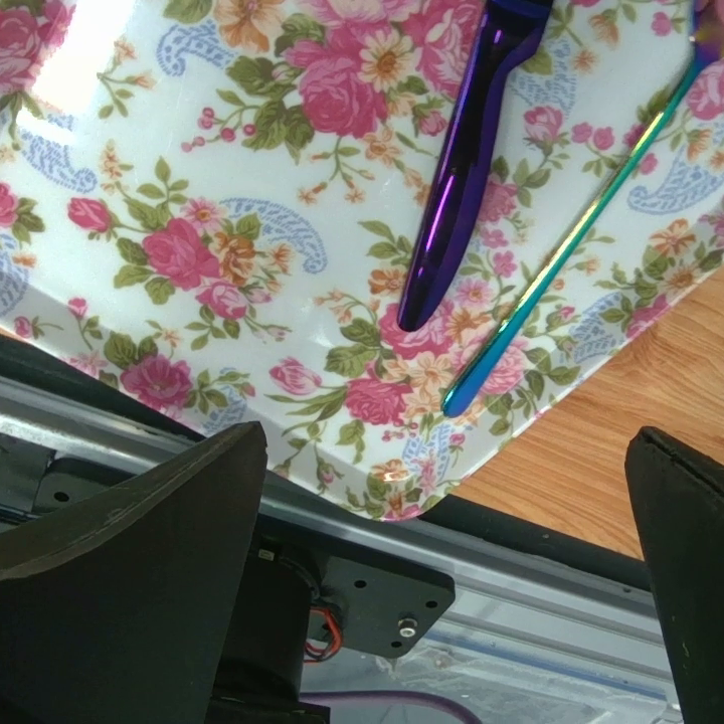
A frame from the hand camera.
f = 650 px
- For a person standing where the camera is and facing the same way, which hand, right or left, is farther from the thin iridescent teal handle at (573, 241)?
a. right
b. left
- b
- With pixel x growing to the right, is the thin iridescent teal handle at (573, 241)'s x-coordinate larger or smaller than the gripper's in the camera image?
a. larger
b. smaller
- a
